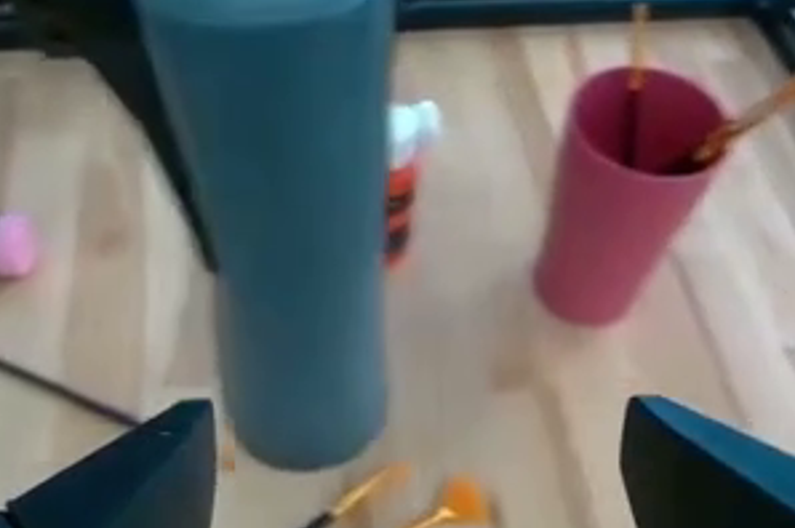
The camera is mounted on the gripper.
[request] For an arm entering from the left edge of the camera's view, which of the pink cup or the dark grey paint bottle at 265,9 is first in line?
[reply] the dark grey paint bottle
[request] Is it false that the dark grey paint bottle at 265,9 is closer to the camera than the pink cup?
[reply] no
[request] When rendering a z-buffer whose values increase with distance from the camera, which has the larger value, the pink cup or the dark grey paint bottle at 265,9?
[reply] the pink cup
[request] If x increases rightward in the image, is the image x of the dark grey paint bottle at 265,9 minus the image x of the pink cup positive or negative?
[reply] negative
